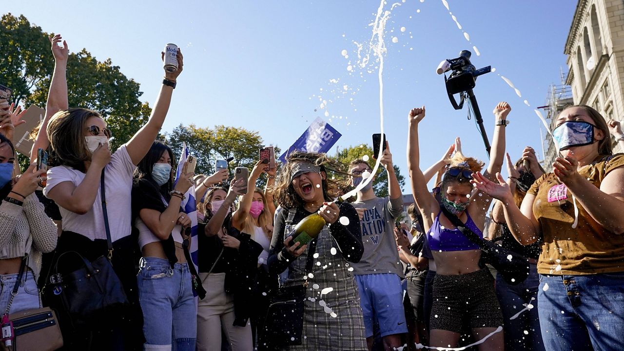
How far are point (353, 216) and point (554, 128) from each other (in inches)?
62.8

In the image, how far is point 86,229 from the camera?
3.18 meters

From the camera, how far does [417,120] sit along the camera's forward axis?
15.4ft

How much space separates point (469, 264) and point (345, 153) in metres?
32.1

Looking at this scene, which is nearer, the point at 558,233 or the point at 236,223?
the point at 558,233

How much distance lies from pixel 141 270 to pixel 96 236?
606 mm

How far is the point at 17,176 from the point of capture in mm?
3068

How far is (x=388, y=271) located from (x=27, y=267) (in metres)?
3.53

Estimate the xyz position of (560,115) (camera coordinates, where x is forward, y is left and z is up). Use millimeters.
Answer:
(3361, -1704, 414)

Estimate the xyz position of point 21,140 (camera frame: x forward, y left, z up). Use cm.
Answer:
(482, 285, 34)

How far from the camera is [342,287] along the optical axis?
12.5 feet

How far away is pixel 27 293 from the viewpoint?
2.90 meters

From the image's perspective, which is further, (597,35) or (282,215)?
(597,35)

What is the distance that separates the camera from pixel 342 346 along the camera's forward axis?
361 centimetres

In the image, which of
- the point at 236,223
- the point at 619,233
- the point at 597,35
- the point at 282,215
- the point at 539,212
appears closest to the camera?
the point at 619,233

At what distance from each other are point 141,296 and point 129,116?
2141cm

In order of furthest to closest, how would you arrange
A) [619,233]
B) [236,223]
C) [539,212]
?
[236,223] > [539,212] > [619,233]

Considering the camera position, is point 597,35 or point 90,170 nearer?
point 90,170

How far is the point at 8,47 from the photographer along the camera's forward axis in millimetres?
19719

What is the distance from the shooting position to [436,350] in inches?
160

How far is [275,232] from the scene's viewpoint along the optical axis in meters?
4.15

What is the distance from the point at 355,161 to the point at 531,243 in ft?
9.66

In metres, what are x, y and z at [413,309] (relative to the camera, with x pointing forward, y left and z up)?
(6.09, -1.25, -1.66)
